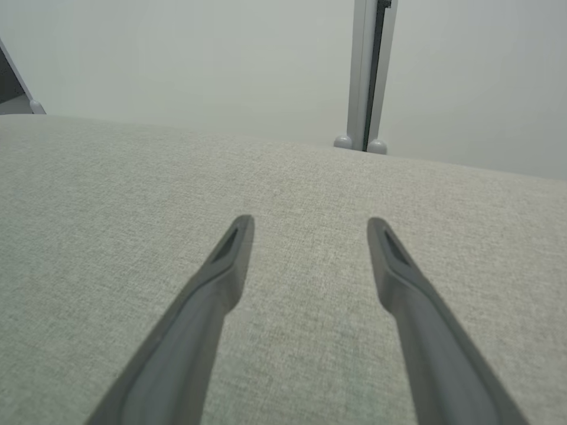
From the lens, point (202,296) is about 76 millimetres away.
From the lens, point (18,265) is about 196 millimetres away.
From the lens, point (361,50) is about 485 millimetres away.
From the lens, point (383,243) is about 90 millimetres away.
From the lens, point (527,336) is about 129 millimetres away.
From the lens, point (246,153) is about 309 millimetres away.
